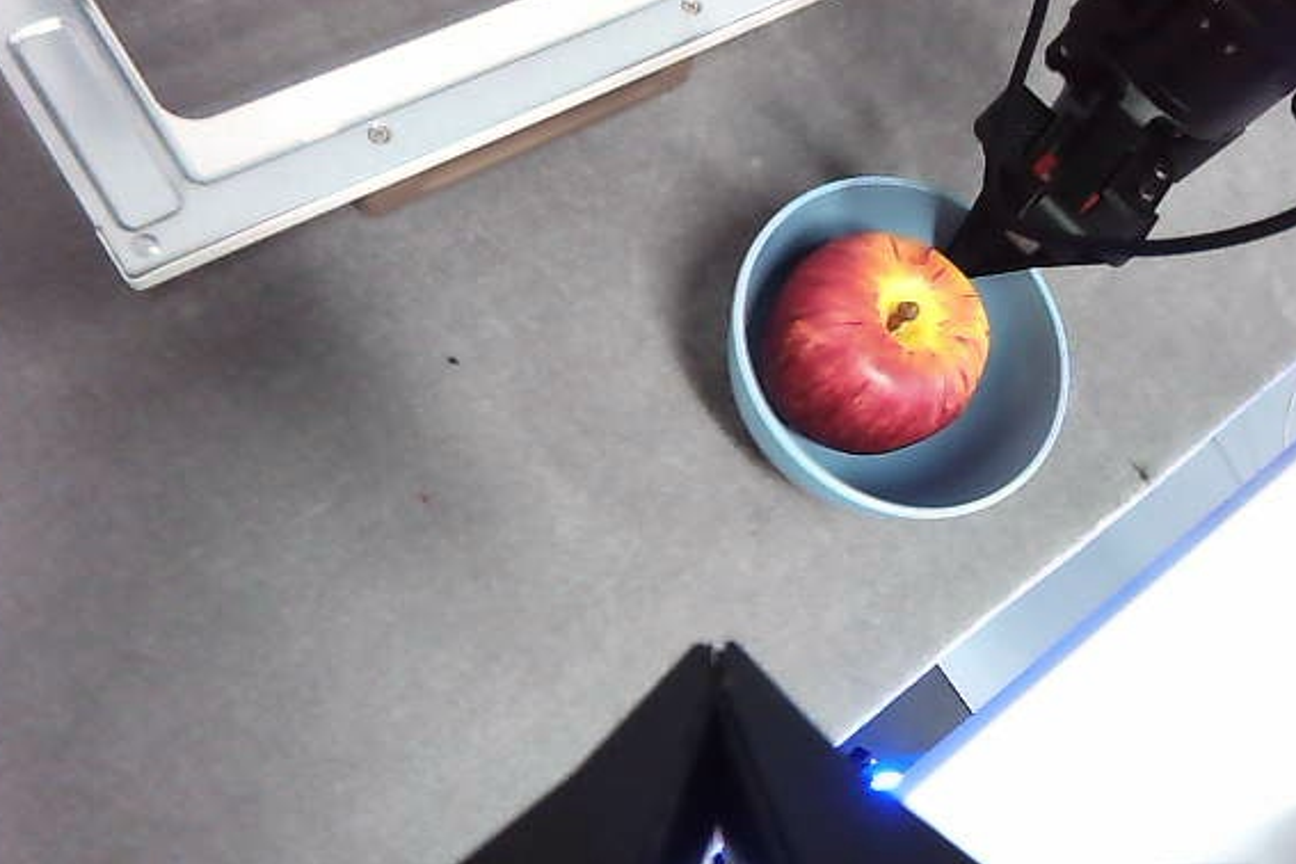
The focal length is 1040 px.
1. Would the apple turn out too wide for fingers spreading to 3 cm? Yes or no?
Yes
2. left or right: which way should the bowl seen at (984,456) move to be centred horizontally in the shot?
Left
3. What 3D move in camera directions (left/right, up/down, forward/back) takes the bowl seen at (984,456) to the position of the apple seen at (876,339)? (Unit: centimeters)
Left: 4.1 cm, then up: 3.7 cm, then back: 2.6 cm
